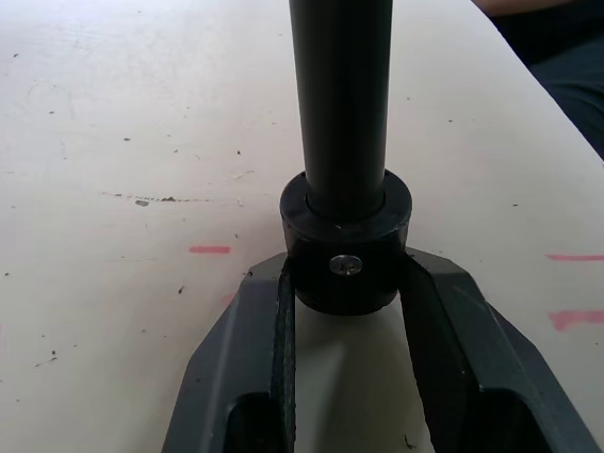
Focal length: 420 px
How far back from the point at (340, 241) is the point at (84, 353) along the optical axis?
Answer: 0.021m
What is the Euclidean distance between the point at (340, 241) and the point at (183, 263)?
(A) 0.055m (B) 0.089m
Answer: A
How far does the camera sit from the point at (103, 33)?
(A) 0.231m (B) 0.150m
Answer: A
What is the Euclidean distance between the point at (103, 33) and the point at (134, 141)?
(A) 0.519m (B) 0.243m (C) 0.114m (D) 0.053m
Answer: C
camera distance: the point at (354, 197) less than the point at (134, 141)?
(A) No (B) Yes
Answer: B
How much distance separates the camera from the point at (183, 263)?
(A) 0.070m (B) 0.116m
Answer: B
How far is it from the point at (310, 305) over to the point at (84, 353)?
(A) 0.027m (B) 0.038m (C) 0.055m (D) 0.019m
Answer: C
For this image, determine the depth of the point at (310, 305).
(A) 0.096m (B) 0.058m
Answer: A
